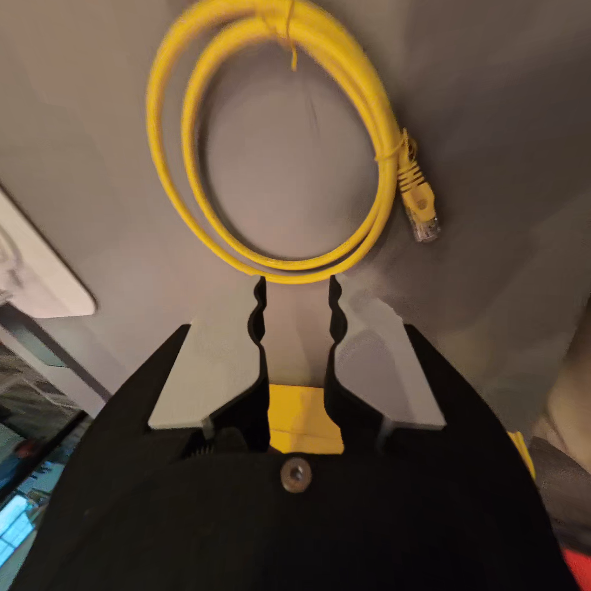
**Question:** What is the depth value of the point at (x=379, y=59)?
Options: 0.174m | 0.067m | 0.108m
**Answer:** 0.108m

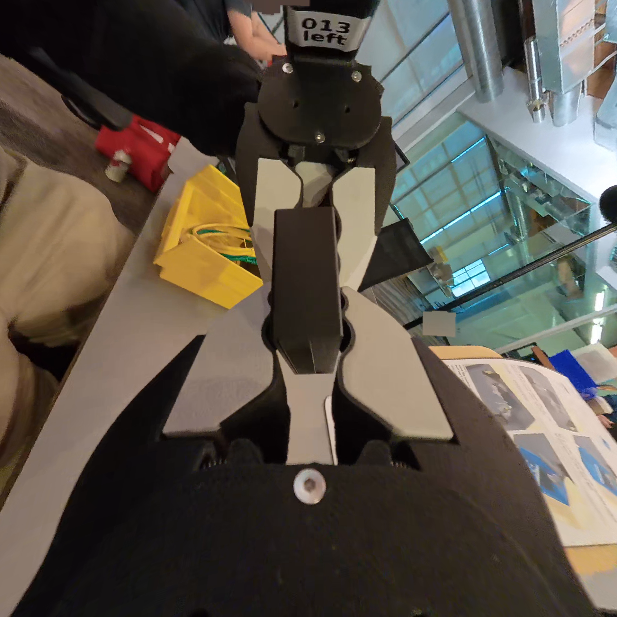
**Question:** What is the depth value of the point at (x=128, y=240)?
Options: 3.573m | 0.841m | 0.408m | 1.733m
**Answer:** 0.408m

